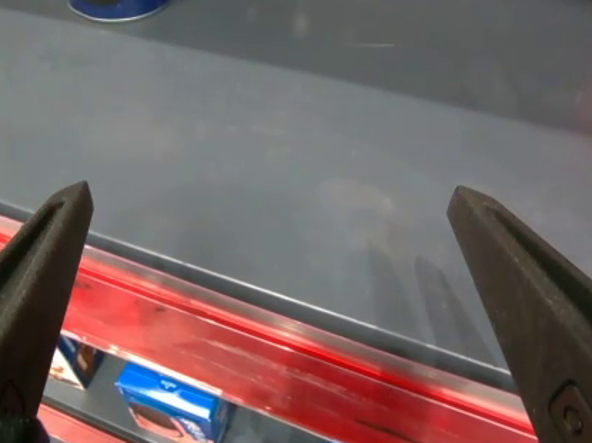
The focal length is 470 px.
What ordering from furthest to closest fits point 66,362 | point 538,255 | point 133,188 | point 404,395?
1. point 66,362
2. point 133,188
3. point 404,395
4. point 538,255

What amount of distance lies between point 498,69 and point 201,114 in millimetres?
157

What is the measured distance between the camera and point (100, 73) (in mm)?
225

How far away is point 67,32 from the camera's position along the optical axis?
0.24 metres

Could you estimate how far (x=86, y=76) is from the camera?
8.76 inches

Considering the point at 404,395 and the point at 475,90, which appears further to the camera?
the point at 475,90

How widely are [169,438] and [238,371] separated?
39.4 centimetres

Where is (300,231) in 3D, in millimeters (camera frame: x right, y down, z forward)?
(1, 4, 176)

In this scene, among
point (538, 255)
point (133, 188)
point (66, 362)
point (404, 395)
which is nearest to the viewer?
point (538, 255)

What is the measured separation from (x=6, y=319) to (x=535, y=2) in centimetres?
34.0

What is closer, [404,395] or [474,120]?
[404,395]

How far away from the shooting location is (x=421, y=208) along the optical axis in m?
0.19

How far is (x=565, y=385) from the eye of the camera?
0.277ft

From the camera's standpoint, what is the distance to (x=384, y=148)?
0.677 ft

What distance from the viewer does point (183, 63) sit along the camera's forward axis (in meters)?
0.23

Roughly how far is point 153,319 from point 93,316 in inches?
1.08

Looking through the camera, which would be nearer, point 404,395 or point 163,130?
point 404,395

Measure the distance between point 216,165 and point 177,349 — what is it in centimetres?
7.5

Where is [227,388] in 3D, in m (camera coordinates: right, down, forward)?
(-0.026, 0.063, 0.175)

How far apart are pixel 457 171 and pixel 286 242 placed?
0.08m

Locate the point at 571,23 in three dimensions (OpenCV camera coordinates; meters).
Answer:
(0.160, -0.117, 0.291)

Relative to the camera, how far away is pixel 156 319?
16.6 cm

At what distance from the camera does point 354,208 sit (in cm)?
18.5
